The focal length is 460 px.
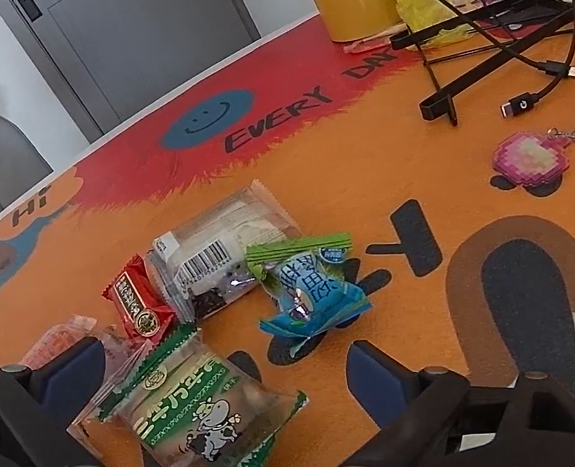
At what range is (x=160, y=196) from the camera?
1.112 ft

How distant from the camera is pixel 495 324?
0.547ft

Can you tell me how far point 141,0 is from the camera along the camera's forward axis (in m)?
1.61

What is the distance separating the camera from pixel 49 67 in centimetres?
157.0

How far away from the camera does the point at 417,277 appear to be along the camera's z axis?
0.20 meters

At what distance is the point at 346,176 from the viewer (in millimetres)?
269

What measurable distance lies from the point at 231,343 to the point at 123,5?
5.876 feet

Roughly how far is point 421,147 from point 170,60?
1.76 m

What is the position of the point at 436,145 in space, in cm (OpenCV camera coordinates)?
(8.8, -5.1, 25.7)

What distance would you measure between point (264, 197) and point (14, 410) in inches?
7.57

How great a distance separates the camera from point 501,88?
0.894 ft

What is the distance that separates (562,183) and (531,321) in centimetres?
8.2

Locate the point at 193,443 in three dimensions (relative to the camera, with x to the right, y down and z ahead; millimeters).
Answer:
(-32, 75, 150)

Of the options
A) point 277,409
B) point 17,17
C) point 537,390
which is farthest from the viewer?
point 17,17

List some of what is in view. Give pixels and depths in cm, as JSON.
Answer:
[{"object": "red packet", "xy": [141, 302], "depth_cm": 22.5}, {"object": "blue-and-green wrapper", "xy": [308, 296], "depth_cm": 18.1}, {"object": "yellow tape roll", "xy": [357, 3], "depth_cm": 38.4}, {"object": "green-and-white cow-print packet", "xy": [203, 414], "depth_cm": 16.1}]

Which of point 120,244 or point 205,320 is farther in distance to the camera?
point 120,244

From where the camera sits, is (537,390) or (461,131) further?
(461,131)

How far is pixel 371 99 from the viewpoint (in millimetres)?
322
